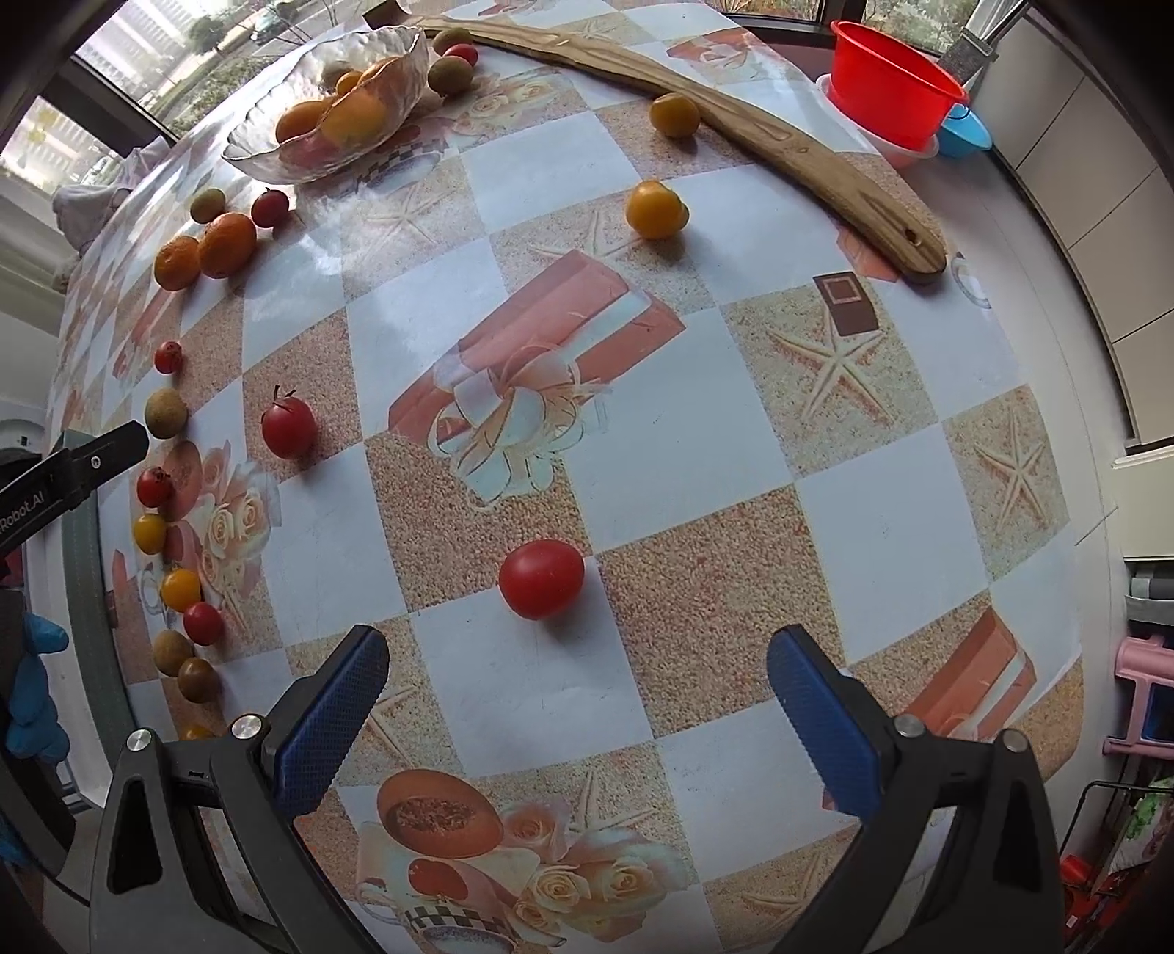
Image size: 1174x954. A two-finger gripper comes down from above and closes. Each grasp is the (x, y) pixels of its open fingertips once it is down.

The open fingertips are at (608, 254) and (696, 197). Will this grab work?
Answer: Yes

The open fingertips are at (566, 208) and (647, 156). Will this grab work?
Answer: No

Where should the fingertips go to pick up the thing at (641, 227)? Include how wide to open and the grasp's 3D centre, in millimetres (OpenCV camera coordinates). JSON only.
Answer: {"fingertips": [[616, 251], [690, 200]], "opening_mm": 39, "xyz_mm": [28, -100, 138]}

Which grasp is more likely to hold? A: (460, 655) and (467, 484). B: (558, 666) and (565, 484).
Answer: B

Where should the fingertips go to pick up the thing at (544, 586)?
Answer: [[525, 506], [570, 645]]

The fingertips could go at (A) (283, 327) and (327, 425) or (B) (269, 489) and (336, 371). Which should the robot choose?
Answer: B

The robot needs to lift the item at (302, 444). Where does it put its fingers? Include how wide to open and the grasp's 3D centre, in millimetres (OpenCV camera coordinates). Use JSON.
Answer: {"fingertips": [[282, 487], [321, 374]], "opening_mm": 47, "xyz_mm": [-107, -28, 151]}

